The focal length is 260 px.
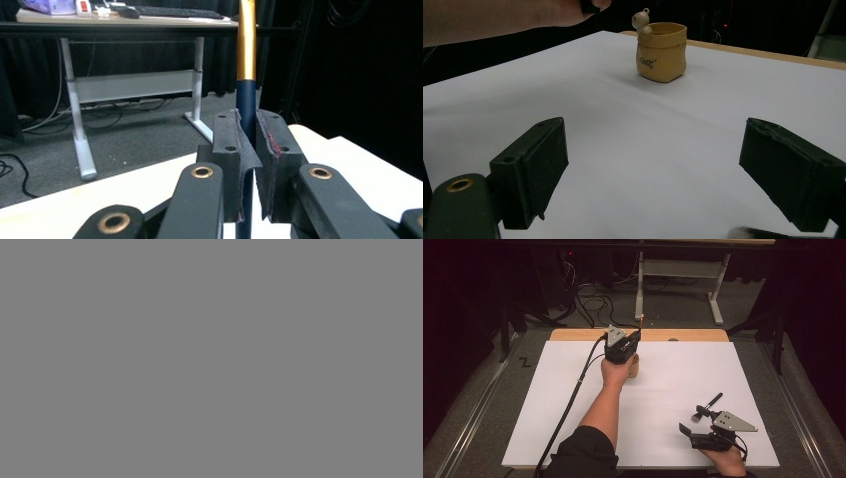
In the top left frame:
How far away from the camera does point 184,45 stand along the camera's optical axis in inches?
73.38

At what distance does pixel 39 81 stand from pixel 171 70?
2.722ft

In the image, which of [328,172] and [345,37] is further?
[345,37]

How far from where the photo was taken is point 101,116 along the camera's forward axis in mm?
1919

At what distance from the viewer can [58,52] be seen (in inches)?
64.85

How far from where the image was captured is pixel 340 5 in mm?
1251

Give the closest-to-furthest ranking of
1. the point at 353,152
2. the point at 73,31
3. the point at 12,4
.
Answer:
the point at 353,152 < the point at 73,31 < the point at 12,4

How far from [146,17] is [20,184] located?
99.4cm

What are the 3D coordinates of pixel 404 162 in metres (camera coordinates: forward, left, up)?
(1.059, -0.810, -0.182)

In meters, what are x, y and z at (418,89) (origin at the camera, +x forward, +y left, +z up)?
(0.977, -0.804, 0.117)

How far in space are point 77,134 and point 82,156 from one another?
169 millimetres

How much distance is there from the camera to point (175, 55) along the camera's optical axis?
1.85 meters

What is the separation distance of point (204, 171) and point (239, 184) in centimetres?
1.3

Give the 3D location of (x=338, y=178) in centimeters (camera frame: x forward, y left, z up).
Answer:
(6.8, -3.4, -1.6)

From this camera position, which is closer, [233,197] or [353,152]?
[233,197]

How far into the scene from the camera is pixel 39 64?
5.317 ft

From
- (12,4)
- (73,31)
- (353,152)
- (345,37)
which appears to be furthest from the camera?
(12,4)

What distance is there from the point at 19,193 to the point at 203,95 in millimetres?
1515

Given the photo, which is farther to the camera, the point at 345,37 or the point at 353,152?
the point at 345,37

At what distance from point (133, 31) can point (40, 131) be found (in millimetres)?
1155

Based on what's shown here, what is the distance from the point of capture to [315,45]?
140.8 cm

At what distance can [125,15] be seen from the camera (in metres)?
1.12

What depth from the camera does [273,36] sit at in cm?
127.4
